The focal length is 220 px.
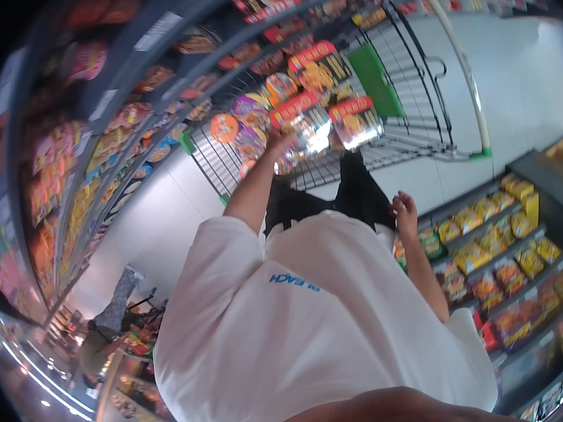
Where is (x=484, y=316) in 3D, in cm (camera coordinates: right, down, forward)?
(101.5, 51.9, 62.0)

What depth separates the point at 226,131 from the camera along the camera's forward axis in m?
0.77

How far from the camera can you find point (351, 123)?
2.251 ft

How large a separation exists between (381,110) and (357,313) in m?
0.67

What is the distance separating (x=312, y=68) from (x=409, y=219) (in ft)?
1.84

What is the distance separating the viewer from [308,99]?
646mm

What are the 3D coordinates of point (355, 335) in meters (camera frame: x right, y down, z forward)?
(0.079, 0.135, 0.198)

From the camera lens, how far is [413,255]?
0.47 meters

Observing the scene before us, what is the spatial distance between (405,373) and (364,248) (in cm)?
24.3

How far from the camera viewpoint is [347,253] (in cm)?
35.6

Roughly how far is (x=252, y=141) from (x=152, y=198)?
120.0cm

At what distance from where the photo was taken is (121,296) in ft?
5.21

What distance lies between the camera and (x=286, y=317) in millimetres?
219

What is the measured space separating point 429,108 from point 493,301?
1.06 m

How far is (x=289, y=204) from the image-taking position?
3.987 ft

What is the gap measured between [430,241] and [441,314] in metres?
1.10

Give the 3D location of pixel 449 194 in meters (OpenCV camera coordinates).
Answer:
(1.229, -0.143, 1.250)

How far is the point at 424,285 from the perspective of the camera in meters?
0.41
